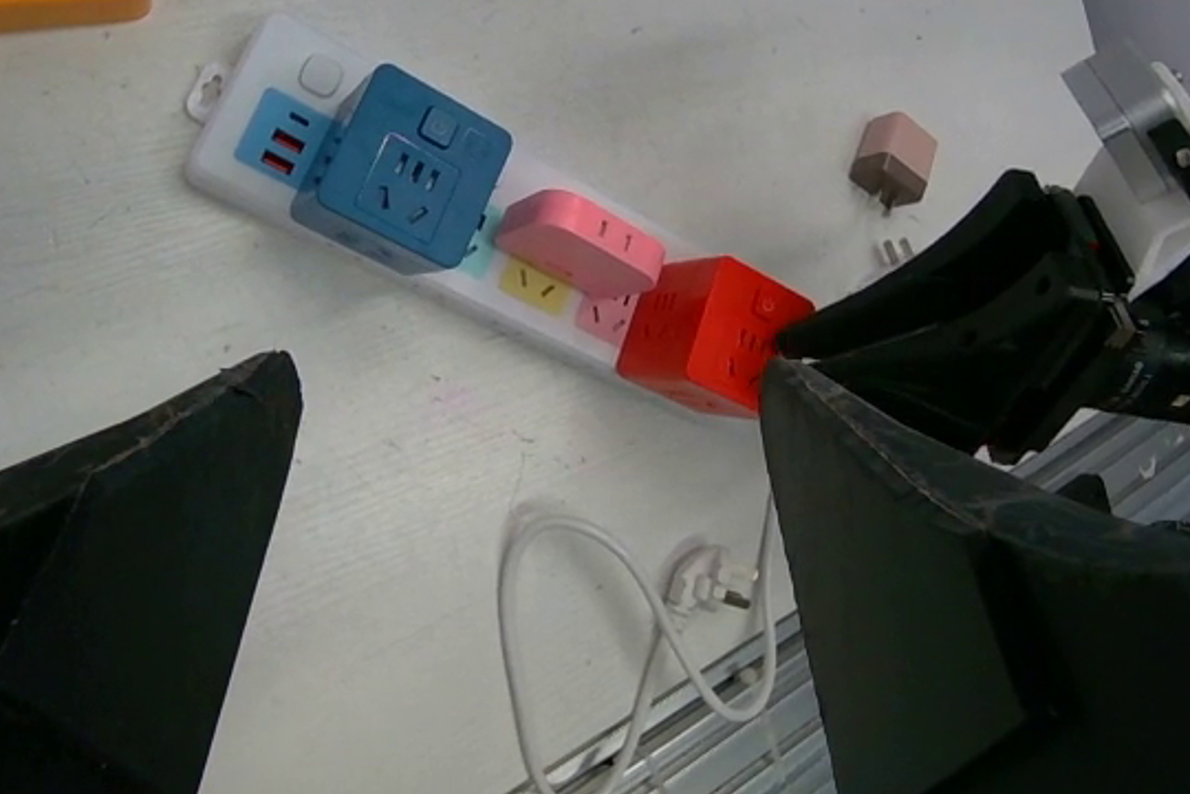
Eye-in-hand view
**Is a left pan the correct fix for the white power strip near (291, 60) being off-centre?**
yes

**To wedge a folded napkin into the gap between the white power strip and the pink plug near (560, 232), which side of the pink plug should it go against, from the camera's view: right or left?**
left

